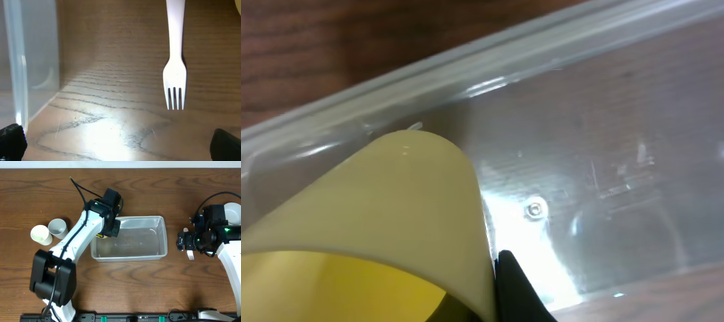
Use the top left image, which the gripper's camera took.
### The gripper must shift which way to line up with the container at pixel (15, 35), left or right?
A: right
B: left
B

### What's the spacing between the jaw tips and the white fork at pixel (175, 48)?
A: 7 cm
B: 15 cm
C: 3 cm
B

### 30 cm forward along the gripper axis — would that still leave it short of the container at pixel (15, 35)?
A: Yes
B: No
B

